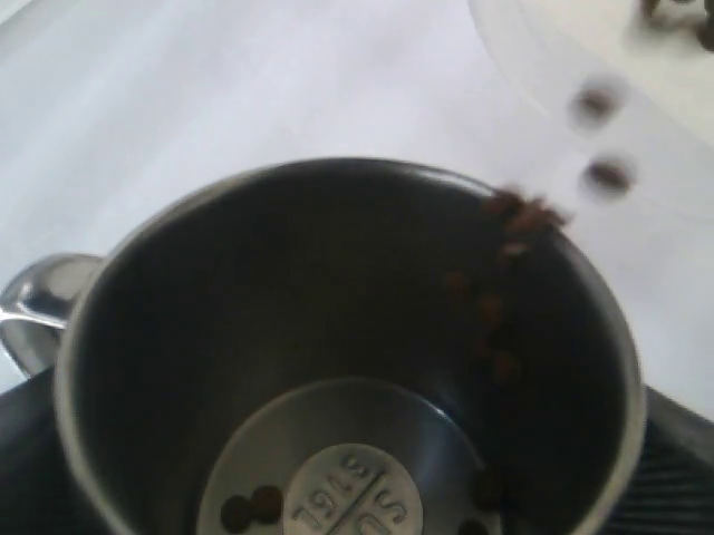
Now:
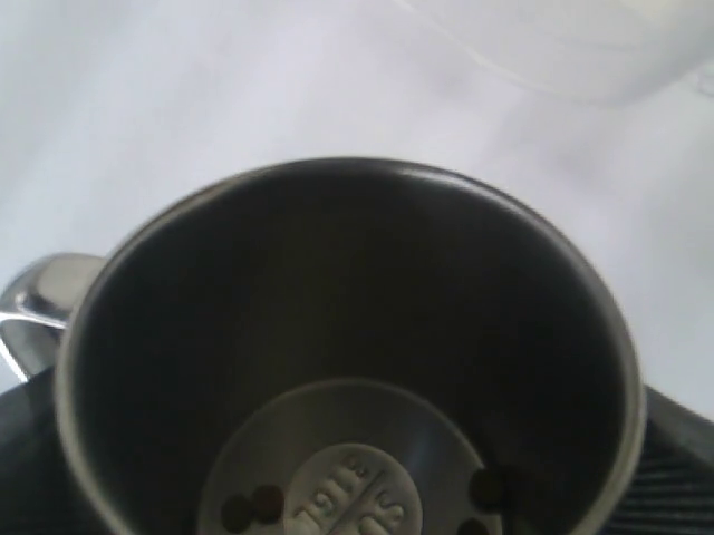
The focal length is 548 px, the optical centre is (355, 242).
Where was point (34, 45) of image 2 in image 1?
[140, 90]
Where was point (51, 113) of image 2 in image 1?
[143, 152]
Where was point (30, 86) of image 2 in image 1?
[129, 125]
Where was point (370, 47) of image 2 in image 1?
[445, 138]
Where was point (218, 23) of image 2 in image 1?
[308, 97]
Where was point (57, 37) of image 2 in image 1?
[162, 87]
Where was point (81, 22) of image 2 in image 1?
[187, 78]
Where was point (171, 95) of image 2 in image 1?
[254, 153]
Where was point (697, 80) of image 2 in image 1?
out of view
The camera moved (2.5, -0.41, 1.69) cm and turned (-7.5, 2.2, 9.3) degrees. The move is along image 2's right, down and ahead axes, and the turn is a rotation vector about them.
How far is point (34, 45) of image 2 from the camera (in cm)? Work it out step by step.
In image 1: (140, 90)
Lens distortion: small
With the camera's turn undone = (140, 90) rotated by (7.5, -2.2, -9.3) degrees = (76, 48)
Parallax in x = 76 - 34 = 42 px
Pixels from centre = 76 - 355 = -279 px
Depth = (focal length * move right - pixels from centre * move ahead) / parallax = (548 * 2.5 - (-279) * 1.69) / 42 = (1370 - (-471.51)) / 42 = 1841.51 / 42 = 43.8 cm
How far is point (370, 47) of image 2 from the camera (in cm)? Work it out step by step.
In image 1: (445, 138)
Lens distortion: small
With the camera's turn undone = (445, 138) rotated by (7.5, -2.2, -9.3) degrees = (402, 50)
Parallax in x = 402 - 370 = 32 px
Pixels from centre = 402 - 355 = 47 px
Depth = (focal length * move right - pixels from centre * move ahead) / parallax = (548 * 2.5 - 47 * 1.69) / 32 = (1370 - 79.43) / 32 = 1290.57 / 32 = 40.3 cm
